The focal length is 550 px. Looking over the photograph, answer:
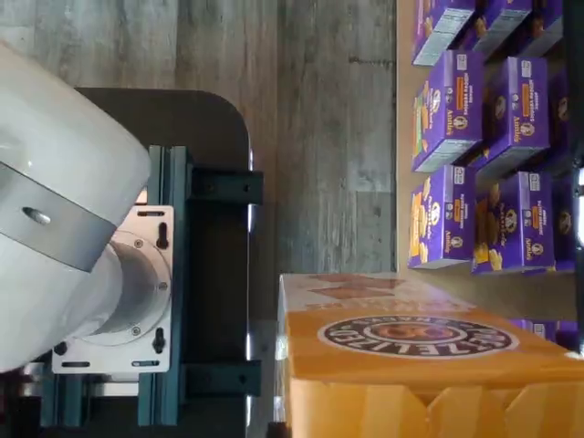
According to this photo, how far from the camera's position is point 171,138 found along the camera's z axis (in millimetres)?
735

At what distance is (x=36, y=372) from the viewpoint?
0.669 meters

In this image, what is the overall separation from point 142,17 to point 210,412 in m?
0.808

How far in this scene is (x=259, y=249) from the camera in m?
1.052

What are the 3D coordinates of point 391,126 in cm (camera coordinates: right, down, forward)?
(18.4, -20.5, 110.0)

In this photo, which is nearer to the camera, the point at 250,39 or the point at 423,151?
the point at 423,151

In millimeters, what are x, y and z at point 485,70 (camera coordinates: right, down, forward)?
(347, -295, 1033)

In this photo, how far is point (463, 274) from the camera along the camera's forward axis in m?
0.987

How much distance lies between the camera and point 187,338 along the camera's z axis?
0.686 m

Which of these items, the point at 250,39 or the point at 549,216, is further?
the point at 250,39

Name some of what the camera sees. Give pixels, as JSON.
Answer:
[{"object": "round logo", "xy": [421, 352]}]

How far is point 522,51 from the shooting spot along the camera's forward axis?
954 millimetres

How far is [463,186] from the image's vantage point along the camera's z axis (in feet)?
2.632

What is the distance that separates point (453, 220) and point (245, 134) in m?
0.322

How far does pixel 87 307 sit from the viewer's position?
402mm

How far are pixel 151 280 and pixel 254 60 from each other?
64.2 cm

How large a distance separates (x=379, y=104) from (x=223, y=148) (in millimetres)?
475

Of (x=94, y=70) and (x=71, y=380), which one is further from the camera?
(x=94, y=70)
